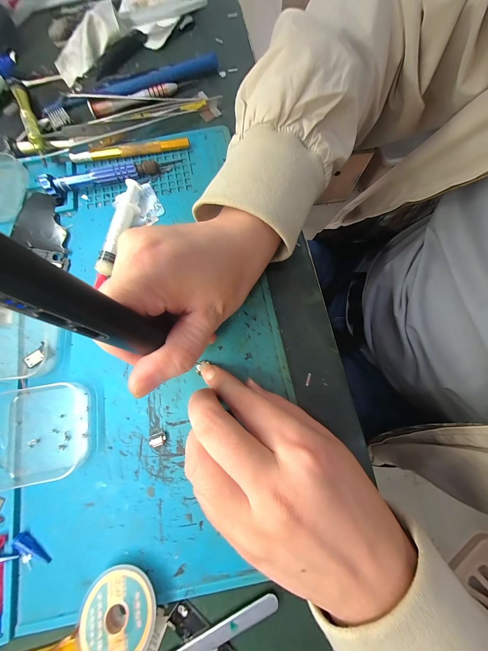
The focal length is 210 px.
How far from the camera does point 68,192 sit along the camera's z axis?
195 millimetres

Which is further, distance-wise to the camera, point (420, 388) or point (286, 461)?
point (420, 388)

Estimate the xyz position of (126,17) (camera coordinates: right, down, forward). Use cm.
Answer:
(-13.6, -35.6, 24.1)

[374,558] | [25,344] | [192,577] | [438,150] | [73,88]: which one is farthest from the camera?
[73,88]

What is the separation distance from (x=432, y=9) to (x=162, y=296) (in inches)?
10.31

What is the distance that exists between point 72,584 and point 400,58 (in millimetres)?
446

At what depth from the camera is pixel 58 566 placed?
13.9 centimetres

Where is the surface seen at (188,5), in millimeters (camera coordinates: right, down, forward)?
(-63, -366, 238)

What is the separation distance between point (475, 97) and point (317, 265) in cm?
26.4

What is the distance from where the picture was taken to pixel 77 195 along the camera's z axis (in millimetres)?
201

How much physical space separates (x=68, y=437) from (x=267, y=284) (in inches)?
7.58

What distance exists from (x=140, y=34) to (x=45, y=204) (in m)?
0.23

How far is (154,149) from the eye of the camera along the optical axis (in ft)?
0.68

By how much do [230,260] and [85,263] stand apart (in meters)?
0.15

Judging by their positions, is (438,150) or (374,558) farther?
(438,150)

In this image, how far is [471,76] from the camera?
0.16m

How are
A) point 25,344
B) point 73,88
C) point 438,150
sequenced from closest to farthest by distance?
1. point 25,344
2. point 438,150
3. point 73,88

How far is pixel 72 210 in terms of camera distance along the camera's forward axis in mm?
196

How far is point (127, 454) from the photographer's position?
15.3 centimetres

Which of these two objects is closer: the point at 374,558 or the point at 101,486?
the point at 374,558

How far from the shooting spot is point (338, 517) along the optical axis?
96 millimetres

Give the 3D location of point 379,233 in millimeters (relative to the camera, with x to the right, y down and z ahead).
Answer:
(253, -172, 390)

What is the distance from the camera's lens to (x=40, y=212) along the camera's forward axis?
0.19 metres
